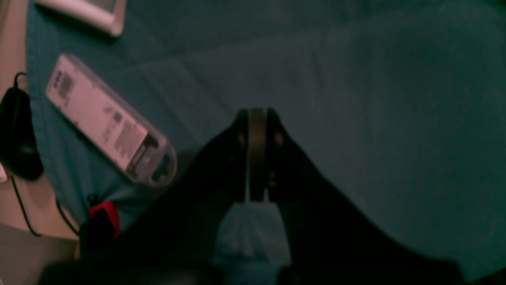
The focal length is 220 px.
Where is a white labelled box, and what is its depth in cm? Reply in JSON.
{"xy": [107, 122], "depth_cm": 18.3}
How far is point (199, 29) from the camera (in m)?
0.16
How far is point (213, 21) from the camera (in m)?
0.16
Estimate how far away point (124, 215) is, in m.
0.21
